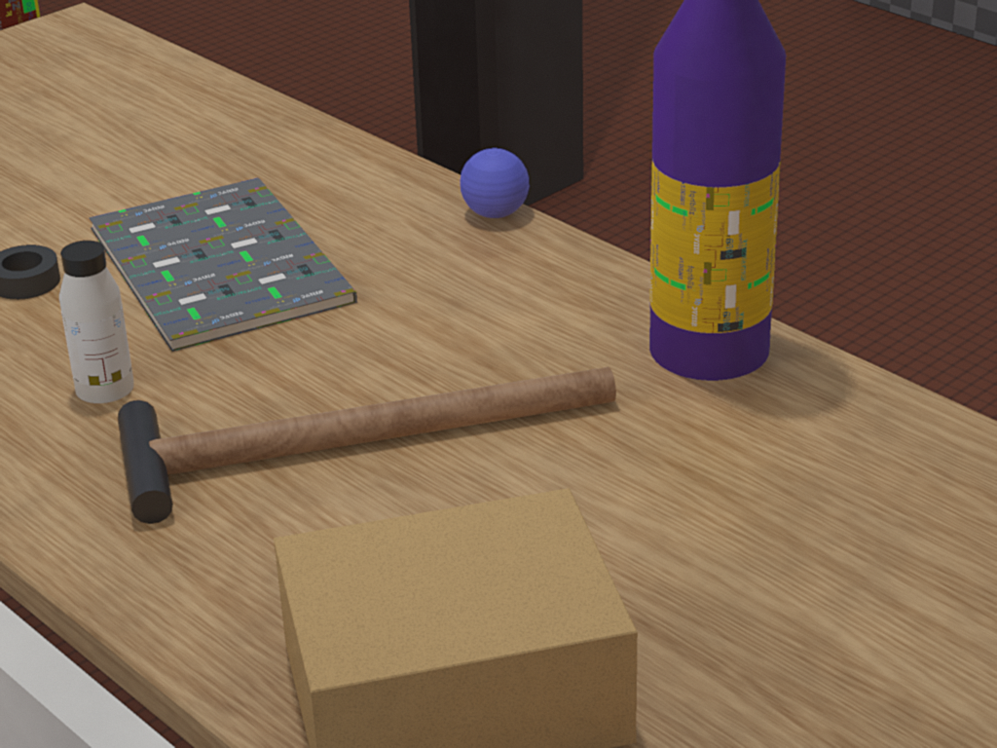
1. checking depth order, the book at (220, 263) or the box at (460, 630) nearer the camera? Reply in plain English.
Of the book at (220, 263) and the box at (460, 630), the shallower in depth is the box.
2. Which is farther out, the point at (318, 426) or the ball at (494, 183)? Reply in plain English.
Of the point at (318, 426) and the ball at (494, 183), the one sitting further away is the ball at (494, 183).
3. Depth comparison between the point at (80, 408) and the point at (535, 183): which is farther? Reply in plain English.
Comparing the point at (535, 183) and the point at (80, 408), the more distant object is the point at (535, 183).
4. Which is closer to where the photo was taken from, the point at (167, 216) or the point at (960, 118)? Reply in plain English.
From the camera's viewpoint, the closer of the point at (167, 216) and the point at (960, 118) is the point at (167, 216).
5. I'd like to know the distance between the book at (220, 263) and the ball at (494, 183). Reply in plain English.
The real-world distance between the book at (220, 263) and the ball at (494, 183) is approximately 0.2 meters.
